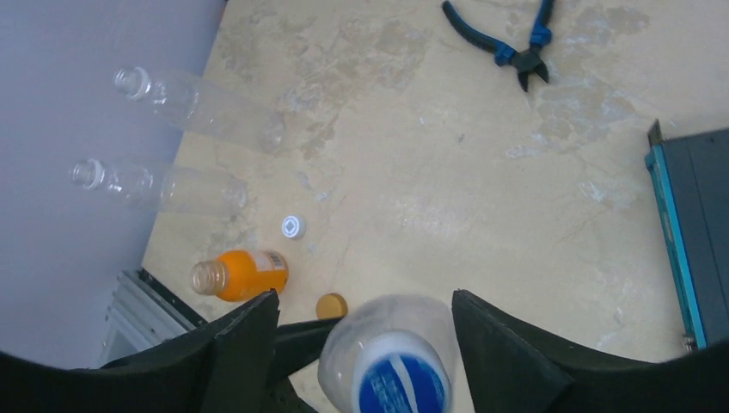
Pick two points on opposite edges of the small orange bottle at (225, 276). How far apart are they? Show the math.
Physical size ≈ 11.7 cm
Opposite edges: (191, 276), (287, 276)
Size in pixels = 287 - 191 = 96 px
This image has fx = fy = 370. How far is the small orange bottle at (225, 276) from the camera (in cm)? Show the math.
Distance = focal length × physical size / size in pixels = 370 × 11.7 / 96 = 45.1 cm
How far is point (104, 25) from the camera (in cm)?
52.6
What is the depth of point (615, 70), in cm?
34.6
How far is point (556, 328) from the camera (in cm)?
34.8
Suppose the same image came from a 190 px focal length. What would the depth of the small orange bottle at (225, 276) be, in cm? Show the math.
Distance = focal length × physical size / size in pixels = 190 × 11.7 / 96 = 23.2 cm
